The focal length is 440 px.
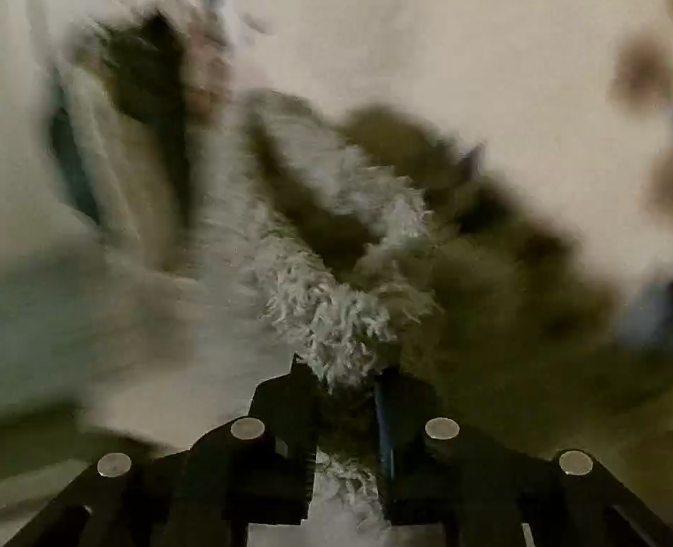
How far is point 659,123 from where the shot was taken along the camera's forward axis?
0.09 meters

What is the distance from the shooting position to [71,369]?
2196 mm

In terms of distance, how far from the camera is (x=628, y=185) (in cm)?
11.2

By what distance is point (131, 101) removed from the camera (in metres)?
0.48

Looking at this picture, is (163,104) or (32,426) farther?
(32,426)

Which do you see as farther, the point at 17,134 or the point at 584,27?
the point at 17,134

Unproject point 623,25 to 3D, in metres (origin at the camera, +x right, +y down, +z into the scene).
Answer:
(0.082, -0.068, 0.088)

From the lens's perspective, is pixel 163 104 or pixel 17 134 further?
pixel 17 134

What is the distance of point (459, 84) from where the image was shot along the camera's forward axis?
0.494 ft

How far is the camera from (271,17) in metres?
0.23

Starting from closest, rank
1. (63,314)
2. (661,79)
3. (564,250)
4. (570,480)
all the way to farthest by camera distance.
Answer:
(570,480)
(661,79)
(564,250)
(63,314)

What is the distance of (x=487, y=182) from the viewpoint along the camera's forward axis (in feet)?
0.53

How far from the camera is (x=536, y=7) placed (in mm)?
108

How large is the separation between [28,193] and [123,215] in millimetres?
2344

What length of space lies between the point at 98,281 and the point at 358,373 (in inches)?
117.30

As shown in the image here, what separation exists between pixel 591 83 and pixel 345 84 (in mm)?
127

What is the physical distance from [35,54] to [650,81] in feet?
8.37

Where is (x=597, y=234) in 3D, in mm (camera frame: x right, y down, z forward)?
(89, -11, 129)

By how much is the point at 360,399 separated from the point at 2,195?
2.90 meters

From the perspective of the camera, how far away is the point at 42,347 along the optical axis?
225.0 cm

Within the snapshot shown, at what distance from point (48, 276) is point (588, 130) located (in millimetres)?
3221

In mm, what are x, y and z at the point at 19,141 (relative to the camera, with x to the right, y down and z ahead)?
(-1846, -708, 1940)

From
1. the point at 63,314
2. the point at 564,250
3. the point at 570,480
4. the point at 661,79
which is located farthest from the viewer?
the point at 63,314
